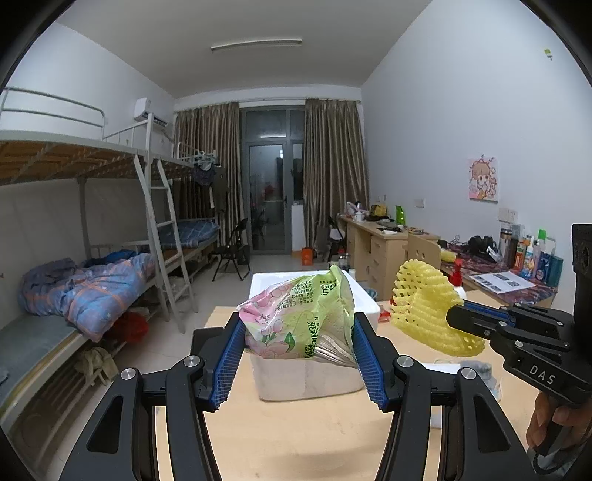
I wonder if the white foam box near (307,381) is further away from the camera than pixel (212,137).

no

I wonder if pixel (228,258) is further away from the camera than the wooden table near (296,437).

yes

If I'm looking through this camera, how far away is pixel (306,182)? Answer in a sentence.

The camera sees pixel (306,182) at a depth of 357.3cm.

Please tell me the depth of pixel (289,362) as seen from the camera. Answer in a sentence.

Seen from the camera, pixel (289,362) lies at a depth of 28.6cm.

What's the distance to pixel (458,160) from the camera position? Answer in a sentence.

From the lens, pixel (458,160) is about 135.5cm away.

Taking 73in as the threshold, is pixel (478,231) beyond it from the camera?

no

